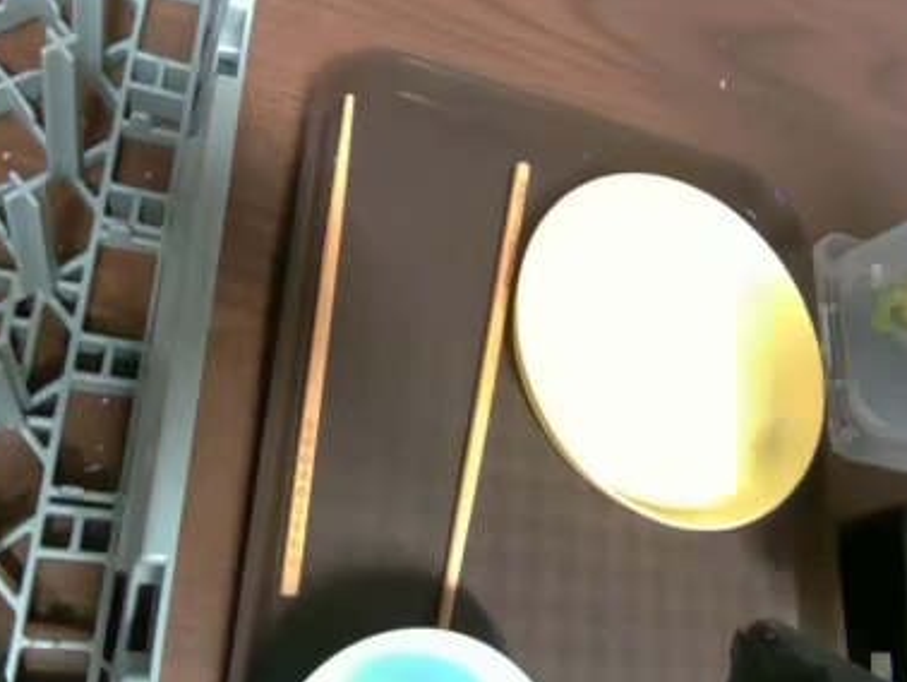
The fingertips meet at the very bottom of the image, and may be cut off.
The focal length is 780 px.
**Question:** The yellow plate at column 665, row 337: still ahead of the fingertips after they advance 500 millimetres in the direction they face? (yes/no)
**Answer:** no

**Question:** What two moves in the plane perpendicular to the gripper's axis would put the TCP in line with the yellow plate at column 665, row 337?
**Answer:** 162 millimetres right; 83 millimetres down

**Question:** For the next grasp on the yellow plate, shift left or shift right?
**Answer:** right

